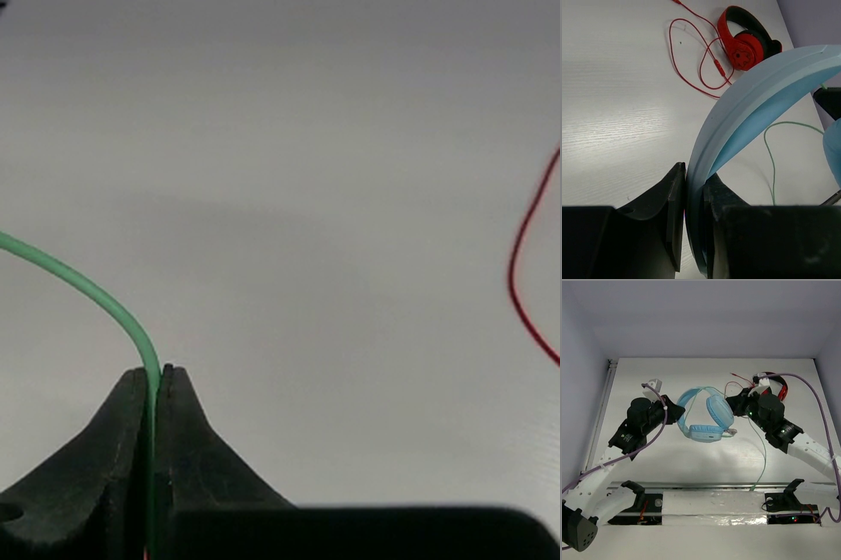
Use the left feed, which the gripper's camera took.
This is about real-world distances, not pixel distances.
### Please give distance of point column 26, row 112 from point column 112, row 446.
0.600 m

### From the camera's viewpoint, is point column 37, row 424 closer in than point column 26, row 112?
yes

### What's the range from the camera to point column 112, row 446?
0.096 m

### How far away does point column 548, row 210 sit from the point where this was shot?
0.416 m

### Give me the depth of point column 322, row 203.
0.468 m

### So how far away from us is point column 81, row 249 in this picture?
0.520 m

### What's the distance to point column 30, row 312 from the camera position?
0.507 m

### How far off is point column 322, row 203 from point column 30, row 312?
0.239 m

